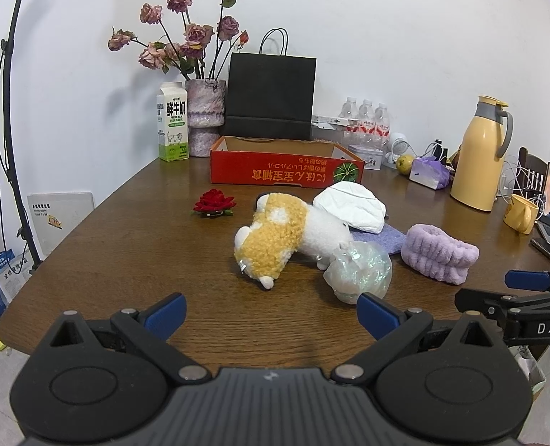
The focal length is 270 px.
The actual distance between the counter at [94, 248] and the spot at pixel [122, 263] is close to 7 centimeters.
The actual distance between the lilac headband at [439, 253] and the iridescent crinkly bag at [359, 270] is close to 13 centimeters.
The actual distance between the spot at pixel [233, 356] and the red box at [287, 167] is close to 41 centimeters.
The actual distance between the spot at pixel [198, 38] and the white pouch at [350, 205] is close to 55 centimeters.
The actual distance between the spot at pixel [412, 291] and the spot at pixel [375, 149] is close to 65 centimeters.
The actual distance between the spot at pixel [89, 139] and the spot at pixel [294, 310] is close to 99 centimeters.
